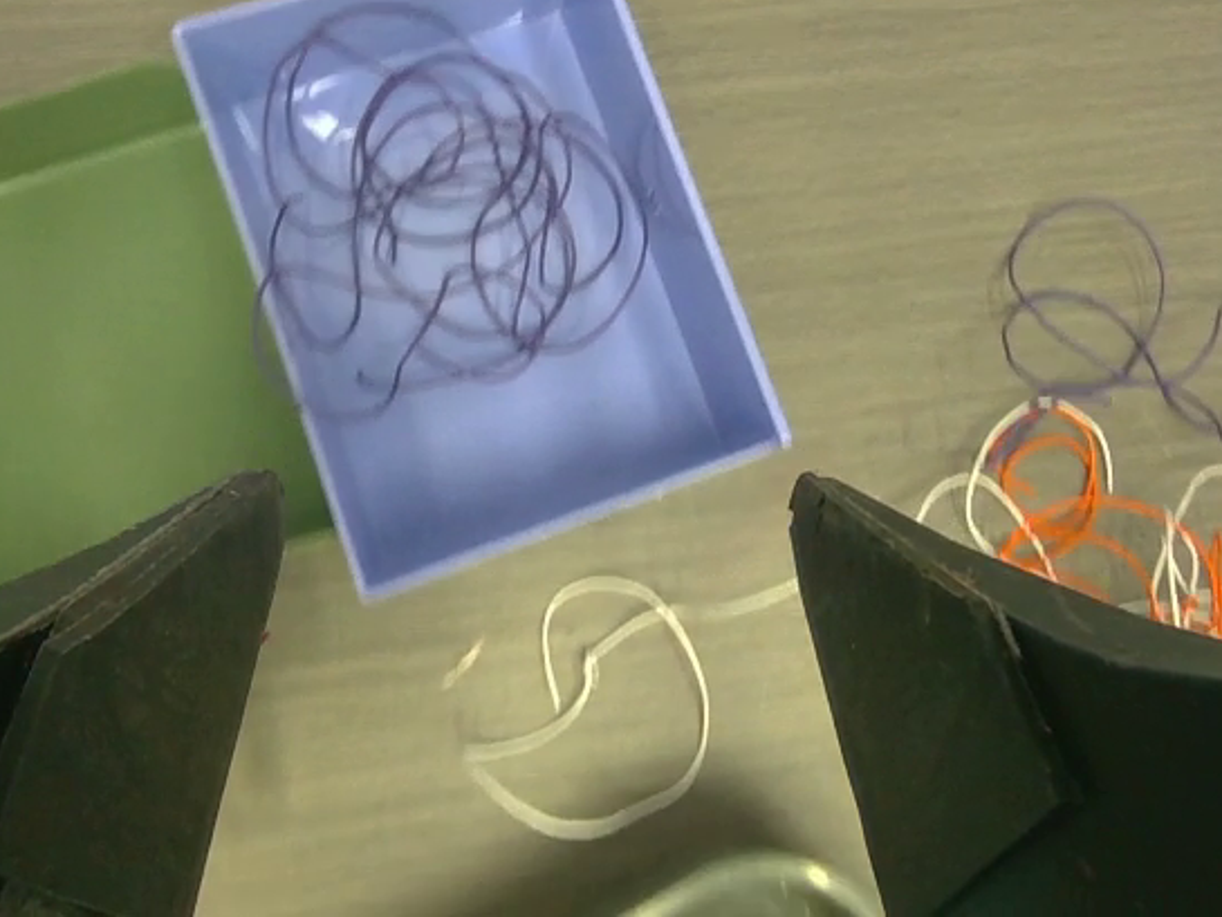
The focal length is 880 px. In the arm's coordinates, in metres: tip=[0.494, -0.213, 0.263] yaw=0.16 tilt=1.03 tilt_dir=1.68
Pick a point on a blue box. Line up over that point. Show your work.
Blue box: at (467, 469)
Spot straight below the gripper: (493, 508)
Offset right in the picture ≈ -0.011 m
Offset up in the picture ≈ 0.017 m
Picture right, in the arm's axes = (cos(yaw), sin(yaw)) = (cos(0.16), sin(0.16)) = (0.987, 0.159)
Picture up, in the arm's axes = (-sin(yaw), cos(yaw)) = (-0.159, 0.987)
Move = offset right * picture right + offset up * picture up = -0.011 * (0.987, 0.159) + 0.017 * (-0.159, 0.987) = (-0.014, 0.015) m
Target = tip + move = (0.494, -0.213) + (-0.014, 0.015) = (0.480, -0.198) m
Length of the move = sqrt((-0.014)^2 + 0.015^2) = 0.021 m
Lined up before the move (within 0.02 m)? 0.021 >= 0.02, so no
